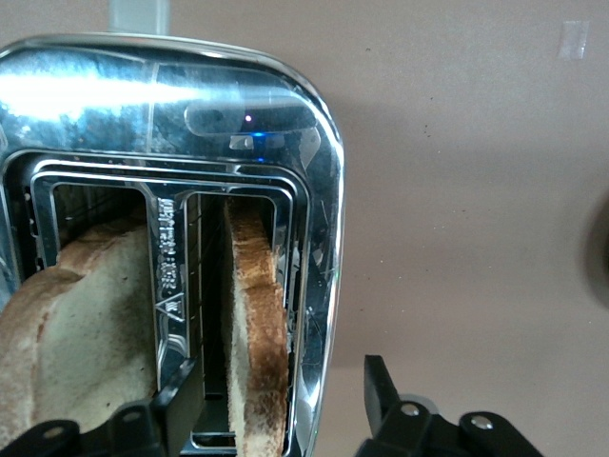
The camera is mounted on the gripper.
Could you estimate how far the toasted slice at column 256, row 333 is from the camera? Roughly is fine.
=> 132 millimeters.
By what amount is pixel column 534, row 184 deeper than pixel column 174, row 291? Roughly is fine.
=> 192 millimeters.
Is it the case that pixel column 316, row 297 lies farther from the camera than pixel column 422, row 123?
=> No.
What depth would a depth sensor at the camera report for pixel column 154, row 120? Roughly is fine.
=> 134 millimeters.
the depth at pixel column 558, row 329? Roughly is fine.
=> 414 millimeters.
